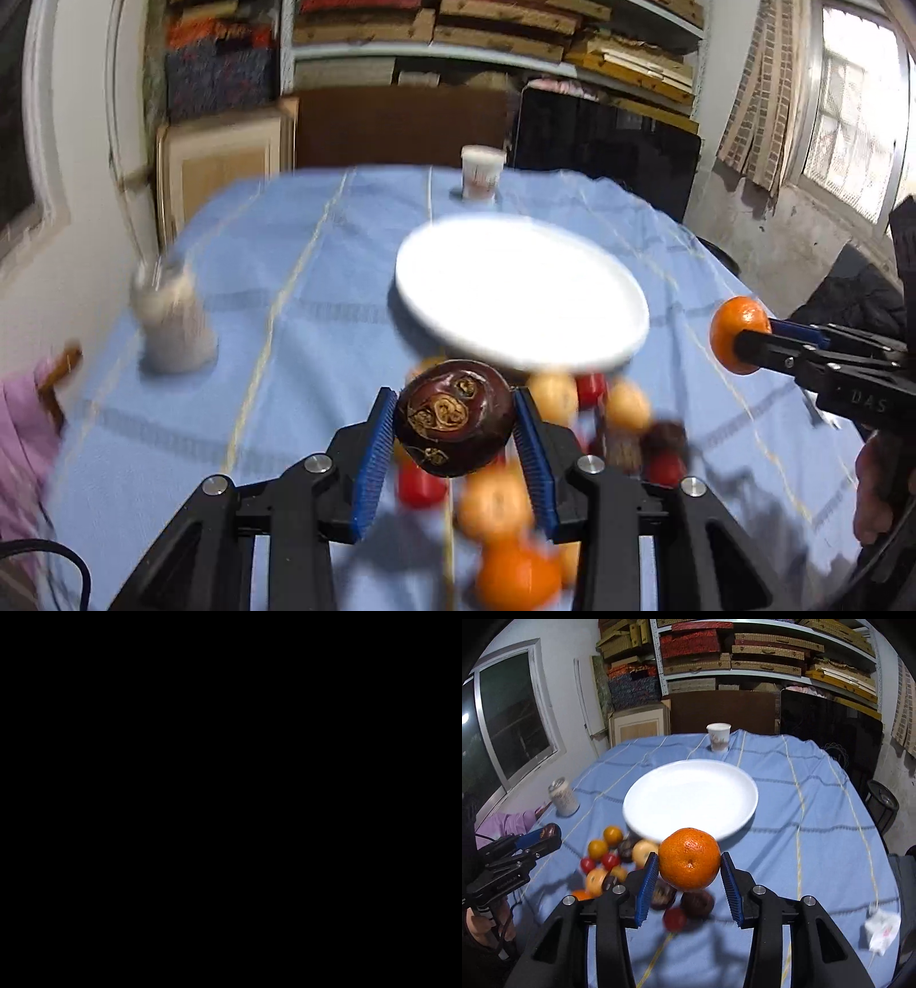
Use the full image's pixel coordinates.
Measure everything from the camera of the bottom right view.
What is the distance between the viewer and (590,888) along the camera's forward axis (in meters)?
0.21

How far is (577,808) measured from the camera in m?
0.39

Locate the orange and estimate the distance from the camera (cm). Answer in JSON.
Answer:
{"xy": [689, 858], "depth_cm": 11.0}

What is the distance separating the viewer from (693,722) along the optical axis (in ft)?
4.14

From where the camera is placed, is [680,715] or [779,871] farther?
[680,715]

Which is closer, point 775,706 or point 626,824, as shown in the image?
point 626,824

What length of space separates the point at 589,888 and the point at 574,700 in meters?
1.57

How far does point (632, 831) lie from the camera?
0.32m

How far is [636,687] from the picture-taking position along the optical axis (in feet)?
4.12

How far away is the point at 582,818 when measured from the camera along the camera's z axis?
0.36 meters

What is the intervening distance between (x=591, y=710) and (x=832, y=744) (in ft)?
6.71

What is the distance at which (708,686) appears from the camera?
110.1 cm

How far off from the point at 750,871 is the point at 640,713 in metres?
1.50

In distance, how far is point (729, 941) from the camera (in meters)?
0.16

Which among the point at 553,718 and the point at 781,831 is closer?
the point at 781,831

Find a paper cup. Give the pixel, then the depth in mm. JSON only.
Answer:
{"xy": [718, 736], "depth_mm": 482}

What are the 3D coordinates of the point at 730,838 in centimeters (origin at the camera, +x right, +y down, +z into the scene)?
(6.6, 4.3, 27.9)

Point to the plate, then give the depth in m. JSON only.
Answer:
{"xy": [690, 797], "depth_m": 0.358}

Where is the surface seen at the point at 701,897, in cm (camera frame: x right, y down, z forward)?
(1.3, 10.3, 19.5)

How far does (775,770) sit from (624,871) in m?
0.42
